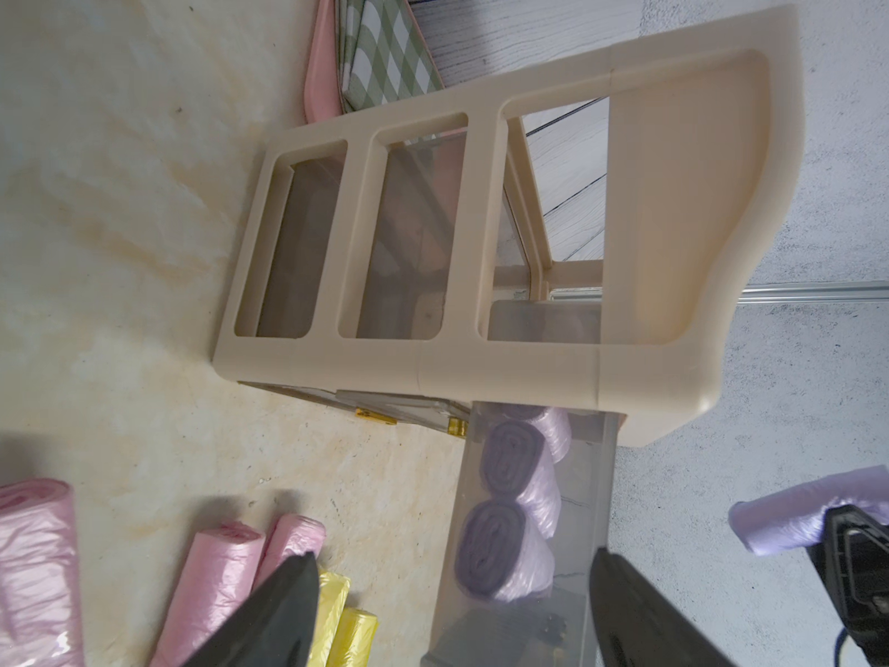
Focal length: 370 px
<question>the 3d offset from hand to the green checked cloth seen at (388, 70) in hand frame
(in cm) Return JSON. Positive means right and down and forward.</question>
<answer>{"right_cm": -5.2, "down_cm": -15.2, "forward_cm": 37.8}</answer>
